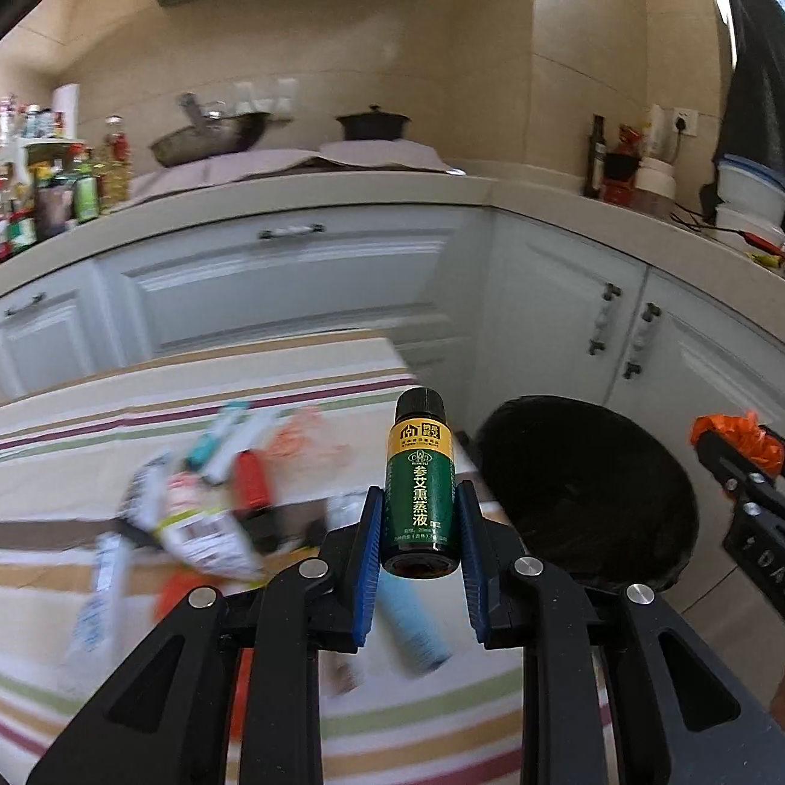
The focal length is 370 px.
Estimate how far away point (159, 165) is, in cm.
62.4
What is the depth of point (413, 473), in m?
0.114
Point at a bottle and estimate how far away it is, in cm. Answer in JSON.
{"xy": [419, 483], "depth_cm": 11.2}
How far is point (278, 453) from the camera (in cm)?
25.4
